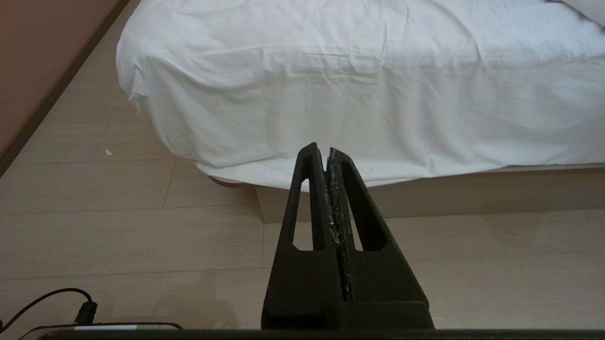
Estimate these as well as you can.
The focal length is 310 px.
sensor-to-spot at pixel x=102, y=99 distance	1202 millimetres.
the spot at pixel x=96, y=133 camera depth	1084 millimetres.
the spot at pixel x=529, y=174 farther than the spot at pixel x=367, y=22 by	186 millimetres.
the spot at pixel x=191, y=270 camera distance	775 millimetres.
